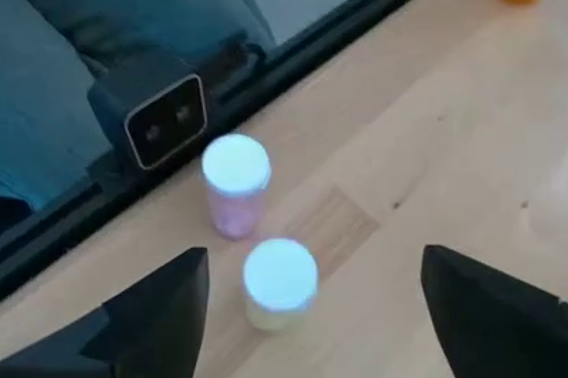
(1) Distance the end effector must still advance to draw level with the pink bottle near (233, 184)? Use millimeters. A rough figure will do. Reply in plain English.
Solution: Only counting the approach direction, the pink bottle near (233, 184) is forward of the fingertip plane by 70 millimeters.
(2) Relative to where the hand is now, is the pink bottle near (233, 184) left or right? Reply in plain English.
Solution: Aligning the TCP with the pink bottle near (233, 184) requires a shift to the left.
